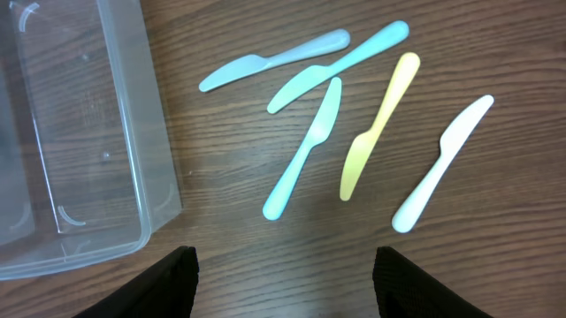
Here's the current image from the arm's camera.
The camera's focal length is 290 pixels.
[request] Down or up in the picture: which way must the white knife at column 456, row 133 go to end up at the yellow knife at column 409, row 61?
[reply] up
[request] is the claw on the left of the yellow knife at column 409, row 61?
[reply] yep
[request] Quick one: left or right to back the gripper off from the white knife at column 456, row 133?
[reply] left
